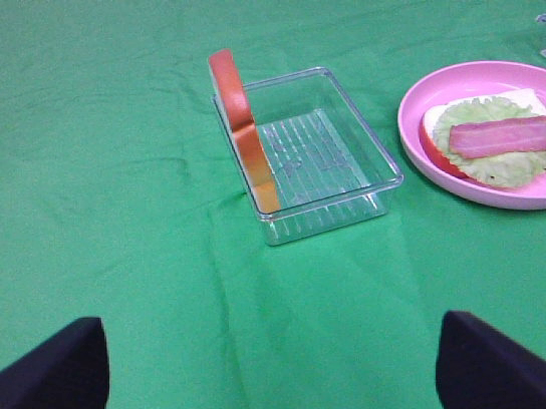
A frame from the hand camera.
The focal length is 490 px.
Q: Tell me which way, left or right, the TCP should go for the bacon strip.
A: right
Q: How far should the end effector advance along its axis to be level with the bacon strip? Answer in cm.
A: 36.6 centimeters
